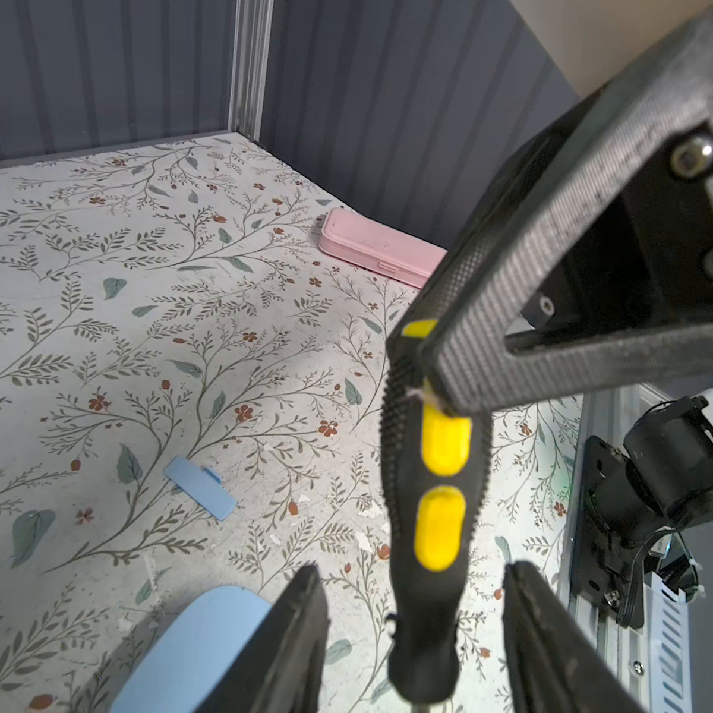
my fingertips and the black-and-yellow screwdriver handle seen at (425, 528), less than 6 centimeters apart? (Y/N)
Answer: Y
